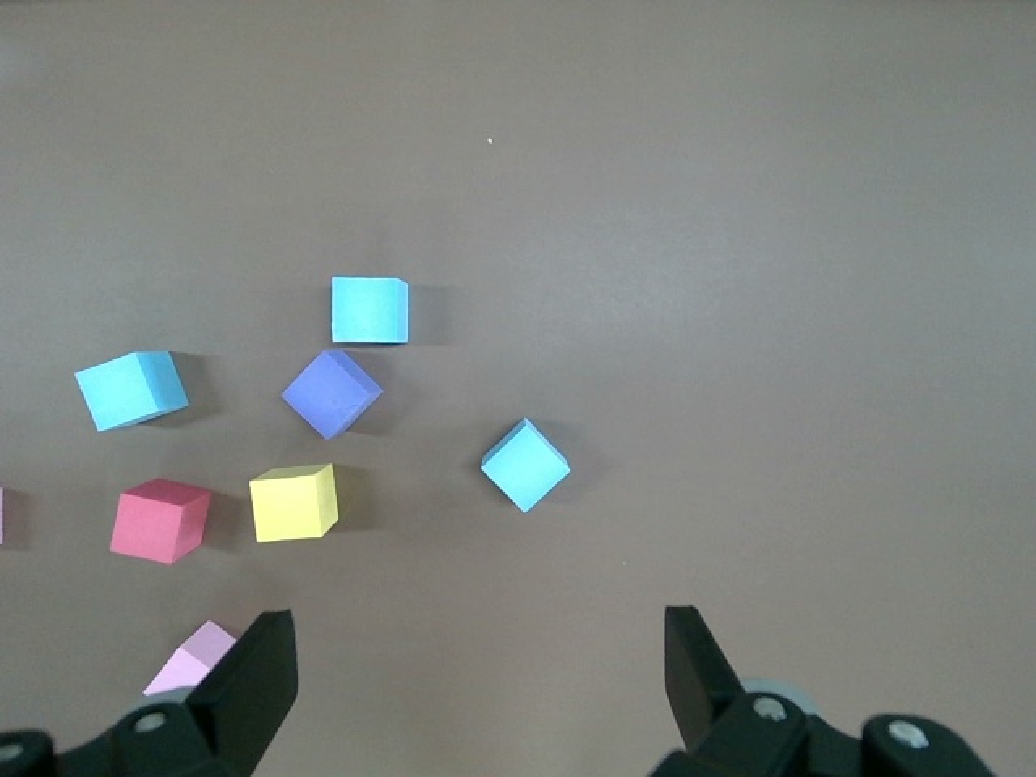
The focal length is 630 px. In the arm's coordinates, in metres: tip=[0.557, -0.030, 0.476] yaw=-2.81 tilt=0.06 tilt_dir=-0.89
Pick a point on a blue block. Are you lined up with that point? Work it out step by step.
Blue block: at (523, 462)
Where the gripper would land: (516, 420)
Gap right in the picture ≈ 0.006 m
Gap up in the picture ≈ -0.034 m
Picture right, in the arm's axes = (cos(yaw), sin(yaw)) = (cos(-2.81), sin(-2.81)) = (-0.946, -0.326)
Picture up, in the arm's axes = (-sin(yaw), cos(yaw)) = (0.326, -0.946)
Move = gap right × picture right + gap up × picture up = 0.006 × (-0.946, -0.326) + (-0.034) × (0.326, -0.946) = (-0.017, 0.030) m
New position = tip + move = (0.557, -0.030) + (-0.017, 0.030) = (0.540, 0.000) m
Distance to move = √((-0.017)² + 0.030²) = 0.034 m
Lined up (within 0.02 m)? 0.034 ≥ 0.02, so no
